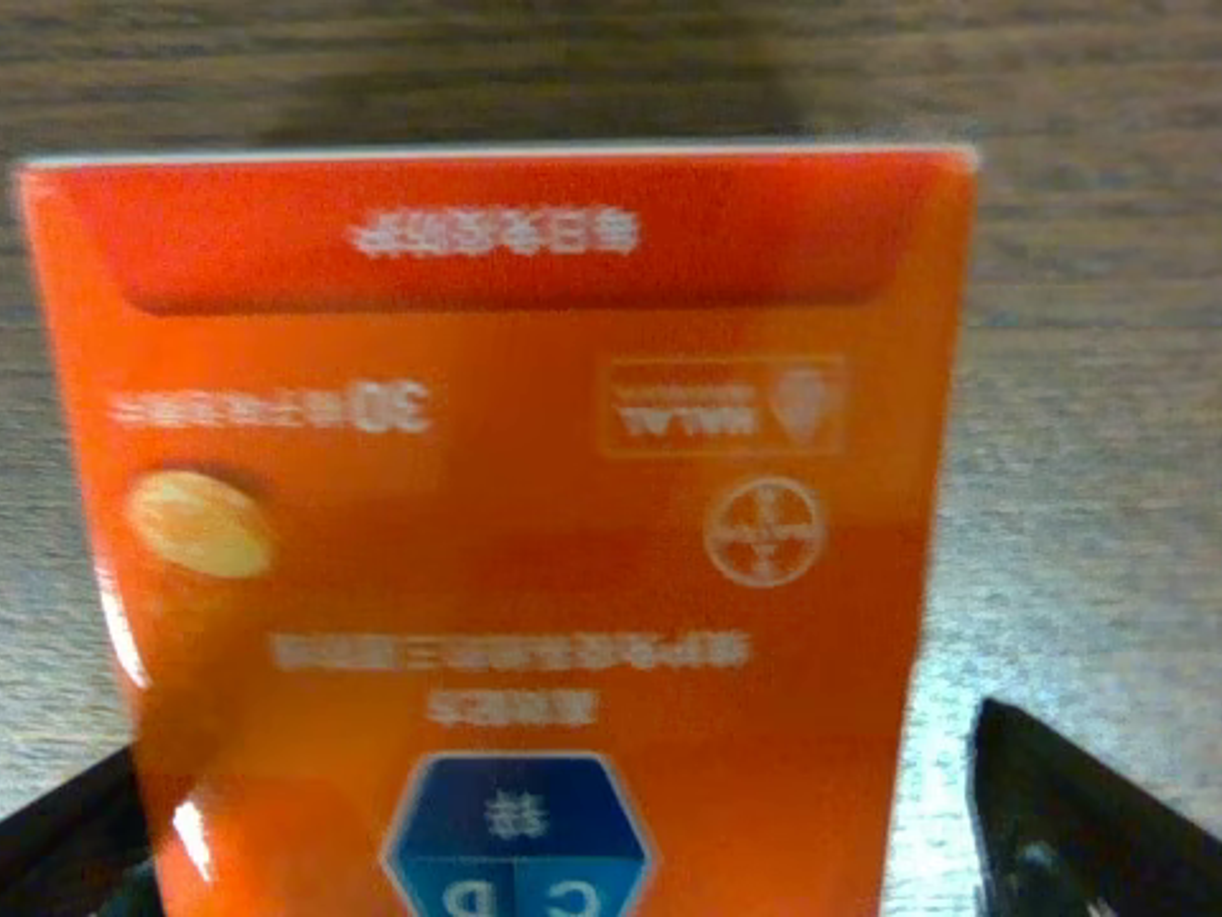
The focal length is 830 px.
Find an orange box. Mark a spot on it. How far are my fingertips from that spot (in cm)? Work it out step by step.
Where the fingertips would meet: at (561, 759), depth ≈ 9.5 cm
Orange box: at (505, 396), depth ≈ 6.1 cm
Ahead = object depth - fingertip depth = 6.1 - 9.5 = -3.4 cm
Right of the fingertips ≈ -0.4 cm
Down from the fingertips ≈ -3.9 cm
Straight-line distance = √(ahead² + right² + down²) = √((-3.4)² + (-0.4)² + (-3.9)²) = 5.2 cm
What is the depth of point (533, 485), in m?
0.063
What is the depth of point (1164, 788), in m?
0.112
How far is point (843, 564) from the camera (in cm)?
6.4
